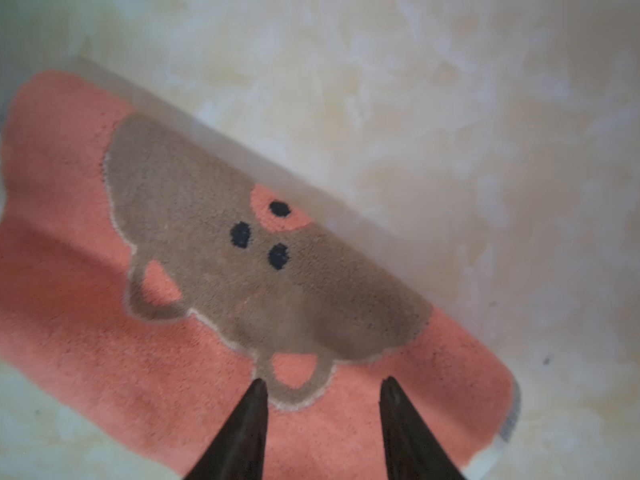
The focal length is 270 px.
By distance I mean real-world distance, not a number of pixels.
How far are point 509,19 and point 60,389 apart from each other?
0.823 feet

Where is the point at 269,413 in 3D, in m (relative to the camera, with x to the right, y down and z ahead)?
(-0.024, 0.078, 0.130)

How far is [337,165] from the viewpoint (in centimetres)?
13.7

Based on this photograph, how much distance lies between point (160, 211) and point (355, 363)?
11.0 centimetres

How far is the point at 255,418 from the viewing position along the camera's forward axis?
78 millimetres

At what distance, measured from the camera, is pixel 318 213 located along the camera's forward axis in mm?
139

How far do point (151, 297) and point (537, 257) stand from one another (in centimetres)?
19.0

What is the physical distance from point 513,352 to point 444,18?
0.159 metres

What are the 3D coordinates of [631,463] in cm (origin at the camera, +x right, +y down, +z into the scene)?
(16.1, 10.8, 13.6)

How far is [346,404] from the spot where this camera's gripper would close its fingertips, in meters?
0.043

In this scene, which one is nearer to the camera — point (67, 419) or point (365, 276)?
point (365, 276)

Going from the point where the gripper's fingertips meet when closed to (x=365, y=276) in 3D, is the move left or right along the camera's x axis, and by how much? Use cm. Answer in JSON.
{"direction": "right", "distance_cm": 2.0}

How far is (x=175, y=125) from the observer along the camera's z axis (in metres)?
0.141

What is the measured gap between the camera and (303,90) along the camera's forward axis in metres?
0.135

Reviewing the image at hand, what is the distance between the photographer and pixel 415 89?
0.431ft

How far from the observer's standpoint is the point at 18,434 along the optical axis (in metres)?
0.164

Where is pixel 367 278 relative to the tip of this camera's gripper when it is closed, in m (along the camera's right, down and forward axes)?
(0.021, -0.035, 0.025)

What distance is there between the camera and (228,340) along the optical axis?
12.9 centimetres

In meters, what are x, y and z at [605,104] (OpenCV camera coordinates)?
(0.135, -0.060, 0.125)

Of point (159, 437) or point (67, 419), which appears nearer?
point (159, 437)

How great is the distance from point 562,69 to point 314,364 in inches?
6.92

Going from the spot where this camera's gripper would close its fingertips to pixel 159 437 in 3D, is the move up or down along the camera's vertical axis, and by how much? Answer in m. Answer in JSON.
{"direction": "down", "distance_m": 0.029}

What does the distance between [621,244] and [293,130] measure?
0.169m

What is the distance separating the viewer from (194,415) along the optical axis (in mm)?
120
